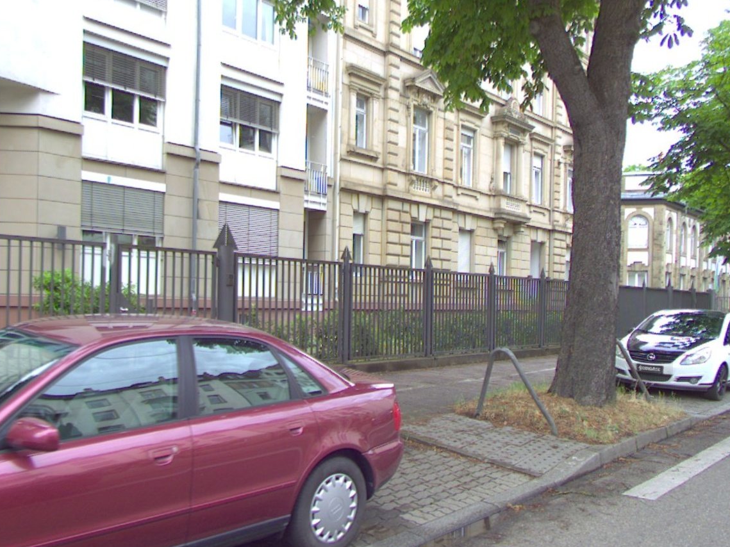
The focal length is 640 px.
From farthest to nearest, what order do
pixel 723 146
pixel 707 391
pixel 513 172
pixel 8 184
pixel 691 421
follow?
pixel 513 172 → pixel 723 146 → pixel 8 184 → pixel 707 391 → pixel 691 421

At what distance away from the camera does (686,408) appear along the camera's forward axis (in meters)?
9.84

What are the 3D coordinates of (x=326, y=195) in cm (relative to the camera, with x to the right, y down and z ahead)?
(-121, -226, 1941)

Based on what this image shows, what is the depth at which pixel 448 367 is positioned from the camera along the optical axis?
12772mm

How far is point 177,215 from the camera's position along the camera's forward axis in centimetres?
1534

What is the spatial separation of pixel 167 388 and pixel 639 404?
6.52 m

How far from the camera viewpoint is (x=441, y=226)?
23.8m

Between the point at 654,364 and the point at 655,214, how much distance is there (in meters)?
35.1

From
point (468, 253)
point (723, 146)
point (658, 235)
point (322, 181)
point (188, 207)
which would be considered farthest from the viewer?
point (658, 235)

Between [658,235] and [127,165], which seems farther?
[658,235]

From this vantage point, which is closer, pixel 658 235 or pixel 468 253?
pixel 468 253

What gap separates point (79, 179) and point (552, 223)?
22629 millimetres

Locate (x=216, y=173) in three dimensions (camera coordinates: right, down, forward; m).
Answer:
(-3.85, -2.49, 16.21)

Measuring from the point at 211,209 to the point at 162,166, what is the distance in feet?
5.41

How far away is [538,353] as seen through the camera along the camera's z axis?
54.4 ft

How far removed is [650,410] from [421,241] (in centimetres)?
1561

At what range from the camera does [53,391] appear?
3902mm

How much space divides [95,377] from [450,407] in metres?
5.47

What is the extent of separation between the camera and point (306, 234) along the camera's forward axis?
781 inches

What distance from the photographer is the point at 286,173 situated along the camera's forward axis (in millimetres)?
18047

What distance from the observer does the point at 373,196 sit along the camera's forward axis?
21152 millimetres

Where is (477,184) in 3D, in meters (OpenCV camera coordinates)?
(4.34, -3.39, 26.07)

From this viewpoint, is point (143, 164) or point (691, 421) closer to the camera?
point (691, 421)
